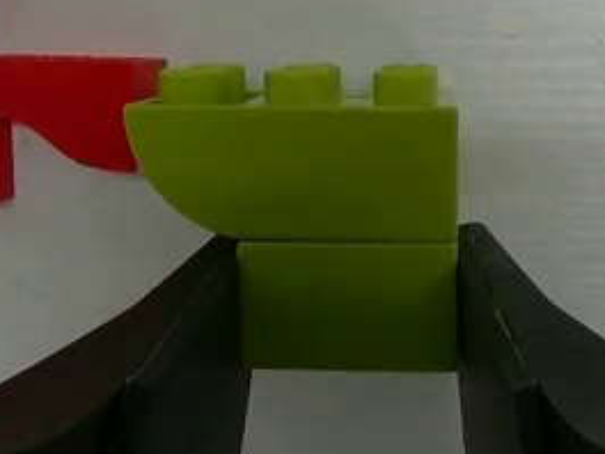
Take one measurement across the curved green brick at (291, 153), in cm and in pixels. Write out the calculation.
Physical span ≈ 4.5 cm
Endpoints: (138, 153), (457, 153)
Span in the image = 457 - 138 = 319 px
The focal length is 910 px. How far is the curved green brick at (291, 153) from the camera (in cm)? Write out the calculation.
Depth = focal length × physical span / span in the image = 910 × 4.5 / 319 = 12.8 cm
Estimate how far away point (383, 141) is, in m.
0.127
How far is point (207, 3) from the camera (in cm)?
16.4
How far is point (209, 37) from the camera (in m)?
0.165
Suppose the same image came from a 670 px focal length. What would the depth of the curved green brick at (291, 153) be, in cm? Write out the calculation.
Depth = focal length × physical span / span in the image = 670 × 4.5 / 319 = 9.5 cm
